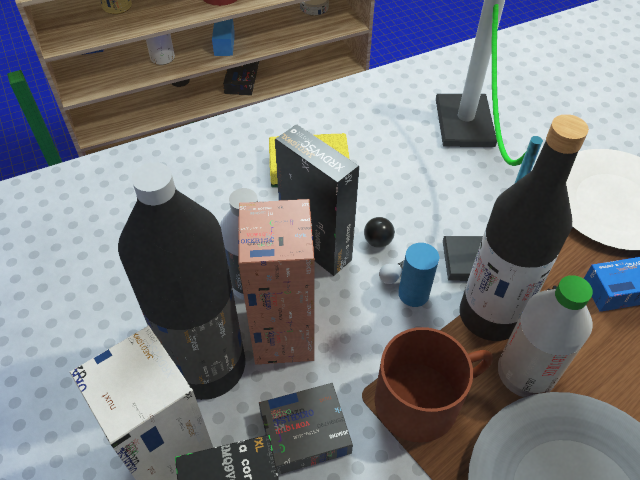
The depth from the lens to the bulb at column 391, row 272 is 77.9 centimeters.
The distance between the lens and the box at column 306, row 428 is 65.6 centimeters.
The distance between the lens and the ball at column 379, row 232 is 80.2 centimeters.
